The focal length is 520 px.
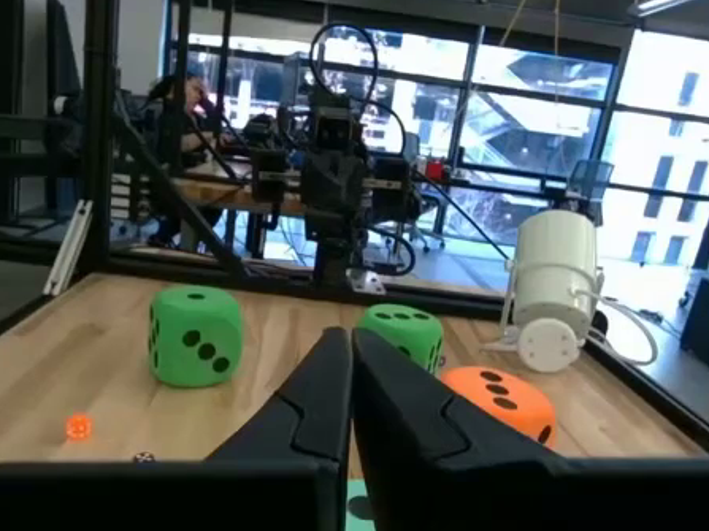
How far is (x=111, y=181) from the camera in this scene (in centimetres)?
73.5

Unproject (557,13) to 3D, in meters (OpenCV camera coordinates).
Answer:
(1.696, -2.122, 4.495)

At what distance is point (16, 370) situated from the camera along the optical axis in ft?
1.49

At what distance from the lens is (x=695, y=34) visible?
452.3 centimetres

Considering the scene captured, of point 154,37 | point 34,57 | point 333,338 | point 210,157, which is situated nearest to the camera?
point 333,338

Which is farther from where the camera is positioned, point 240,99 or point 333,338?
point 240,99

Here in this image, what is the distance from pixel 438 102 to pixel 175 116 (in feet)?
8.86

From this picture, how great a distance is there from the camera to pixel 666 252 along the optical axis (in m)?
4.70

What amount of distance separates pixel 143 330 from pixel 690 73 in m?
5.28

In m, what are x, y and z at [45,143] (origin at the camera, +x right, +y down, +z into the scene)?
(-0.506, -0.200, 0.805)

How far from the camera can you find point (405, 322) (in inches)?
20.52

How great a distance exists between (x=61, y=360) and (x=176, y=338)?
132mm

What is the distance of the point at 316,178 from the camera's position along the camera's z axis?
59.9 centimetres

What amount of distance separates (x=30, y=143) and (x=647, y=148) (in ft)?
16.29

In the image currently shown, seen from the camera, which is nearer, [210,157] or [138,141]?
[138,141]

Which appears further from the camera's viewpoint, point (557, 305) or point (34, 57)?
point (34, 57)

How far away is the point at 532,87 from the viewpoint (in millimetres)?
4606

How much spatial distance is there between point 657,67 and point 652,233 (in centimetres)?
140.2

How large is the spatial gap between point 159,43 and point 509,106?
2986 millimetres

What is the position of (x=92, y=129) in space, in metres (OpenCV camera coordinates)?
(-0.370, -0.193, 0.703)

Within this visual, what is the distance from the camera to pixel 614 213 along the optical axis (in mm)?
4706

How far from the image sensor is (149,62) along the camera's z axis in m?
3.97

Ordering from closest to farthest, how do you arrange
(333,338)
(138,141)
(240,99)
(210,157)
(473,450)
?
1. (473,450)
2. (333,338)
3. (138,141)
4. (210,157)
5. (240,99)
